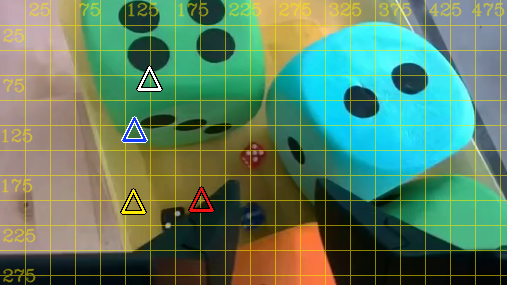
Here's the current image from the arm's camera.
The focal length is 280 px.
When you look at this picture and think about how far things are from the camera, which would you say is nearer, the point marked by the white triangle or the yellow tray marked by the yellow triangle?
the point marked by the white triangle

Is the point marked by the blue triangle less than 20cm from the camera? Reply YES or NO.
YES

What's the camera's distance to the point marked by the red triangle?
18.8cm

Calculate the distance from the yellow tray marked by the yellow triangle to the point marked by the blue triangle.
6.2cm

